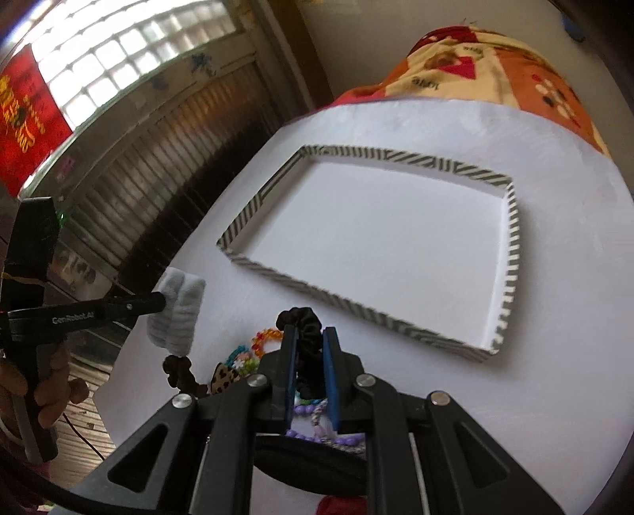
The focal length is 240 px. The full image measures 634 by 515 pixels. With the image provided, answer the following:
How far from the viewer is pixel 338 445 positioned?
0.532ft

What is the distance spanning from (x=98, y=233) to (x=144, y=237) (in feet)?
0.344

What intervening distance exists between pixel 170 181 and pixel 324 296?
0.422m

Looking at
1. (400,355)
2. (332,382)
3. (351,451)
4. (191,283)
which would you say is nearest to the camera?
(332,382)

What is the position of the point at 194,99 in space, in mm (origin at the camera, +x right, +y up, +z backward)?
(-245, 375, -394)

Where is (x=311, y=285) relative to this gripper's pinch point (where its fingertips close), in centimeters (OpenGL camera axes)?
(0.3, 2.3, -9.1)

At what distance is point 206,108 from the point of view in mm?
429

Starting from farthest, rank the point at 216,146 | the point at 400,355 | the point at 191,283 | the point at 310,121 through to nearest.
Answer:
1. the point at 216,146
2. the point at 310,121
3. the point at 191,283
4. the point at 400,355

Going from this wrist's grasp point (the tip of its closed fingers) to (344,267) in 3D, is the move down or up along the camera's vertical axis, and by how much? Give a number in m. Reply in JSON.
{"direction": "up", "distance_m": 0.040}

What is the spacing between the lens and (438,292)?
21.0cm

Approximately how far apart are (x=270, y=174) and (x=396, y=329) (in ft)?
1.120

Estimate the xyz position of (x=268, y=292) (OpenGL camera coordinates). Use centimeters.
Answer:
(-4.3, -2.5, -27.8)

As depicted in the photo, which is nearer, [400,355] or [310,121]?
[400,355]

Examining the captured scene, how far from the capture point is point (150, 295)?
0.599 feet

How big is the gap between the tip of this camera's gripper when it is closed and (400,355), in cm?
11.1

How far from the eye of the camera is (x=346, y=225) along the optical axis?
0.293 meters

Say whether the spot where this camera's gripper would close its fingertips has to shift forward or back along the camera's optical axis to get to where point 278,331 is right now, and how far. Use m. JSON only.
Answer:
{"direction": "forward", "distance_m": 0.110}

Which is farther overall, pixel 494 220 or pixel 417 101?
pixel 417 101

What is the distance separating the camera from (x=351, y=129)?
0.373m

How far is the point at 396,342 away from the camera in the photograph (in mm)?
202

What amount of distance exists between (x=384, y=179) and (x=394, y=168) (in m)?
0.025

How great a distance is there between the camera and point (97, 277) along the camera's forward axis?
34.3 cm

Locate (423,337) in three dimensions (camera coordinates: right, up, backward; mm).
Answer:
(97, -56, -180)

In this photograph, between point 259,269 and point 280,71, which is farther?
point 280,71

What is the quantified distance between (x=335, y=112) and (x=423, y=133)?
179 millimetres

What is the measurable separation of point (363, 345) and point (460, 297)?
0.105m

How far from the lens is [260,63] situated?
0.474 metres
